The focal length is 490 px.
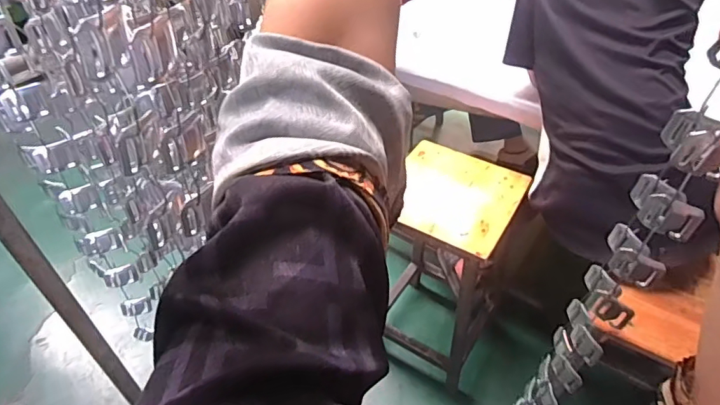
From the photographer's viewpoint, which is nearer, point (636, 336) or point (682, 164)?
point (682, 164)

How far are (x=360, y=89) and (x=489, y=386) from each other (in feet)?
4.661

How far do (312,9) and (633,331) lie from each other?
0.918m

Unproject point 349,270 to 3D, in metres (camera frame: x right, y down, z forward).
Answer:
(-0.004, 0.026, 0.185)

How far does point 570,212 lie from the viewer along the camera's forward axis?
0.961 metres

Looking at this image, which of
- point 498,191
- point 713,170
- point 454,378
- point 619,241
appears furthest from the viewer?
point 454,378

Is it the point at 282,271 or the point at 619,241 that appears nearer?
the point at 282,271

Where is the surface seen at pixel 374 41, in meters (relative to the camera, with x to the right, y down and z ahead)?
(0.008, -0.086, 0.258)

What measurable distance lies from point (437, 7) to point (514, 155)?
2.995 feet

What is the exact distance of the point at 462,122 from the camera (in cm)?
252.0

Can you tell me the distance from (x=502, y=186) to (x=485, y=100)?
0.718ft

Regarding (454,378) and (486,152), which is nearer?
(454,378)

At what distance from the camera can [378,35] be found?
0.260 metres

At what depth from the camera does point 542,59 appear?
1.004 metres

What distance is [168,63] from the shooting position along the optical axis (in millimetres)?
386

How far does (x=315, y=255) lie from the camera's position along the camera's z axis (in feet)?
0.596

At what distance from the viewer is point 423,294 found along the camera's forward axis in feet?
5.592

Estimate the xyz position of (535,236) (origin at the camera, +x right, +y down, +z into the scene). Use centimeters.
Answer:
(52.8, 10.3, 145.8)

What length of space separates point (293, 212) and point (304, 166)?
0.083ft

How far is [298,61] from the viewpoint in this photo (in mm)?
223

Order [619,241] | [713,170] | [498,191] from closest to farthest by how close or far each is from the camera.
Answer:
1. [713,170]
2. [619,241]
3. [498,191]

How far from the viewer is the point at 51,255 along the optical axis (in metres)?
0.721

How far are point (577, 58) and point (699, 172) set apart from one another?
689 mm
